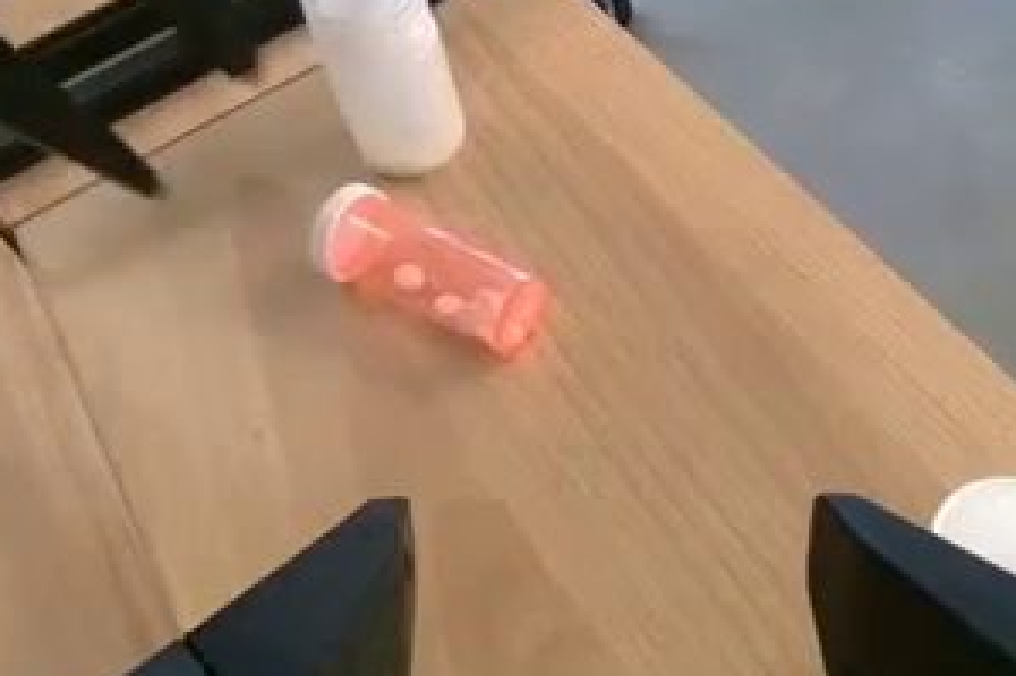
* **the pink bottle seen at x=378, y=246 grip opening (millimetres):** 26
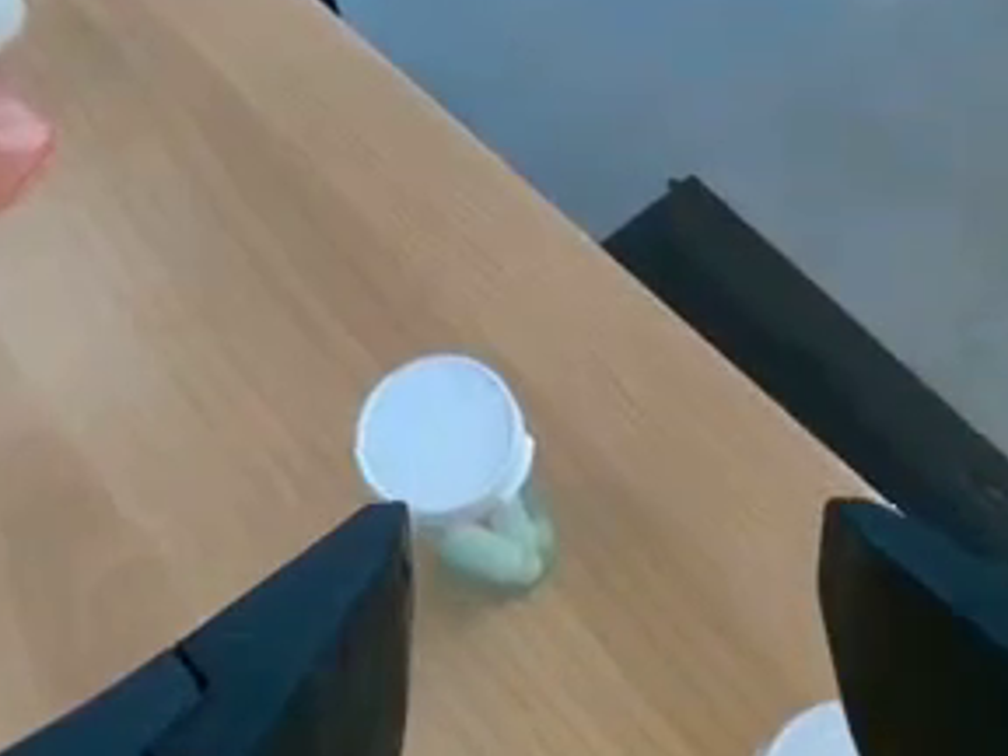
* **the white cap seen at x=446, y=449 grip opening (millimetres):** 27
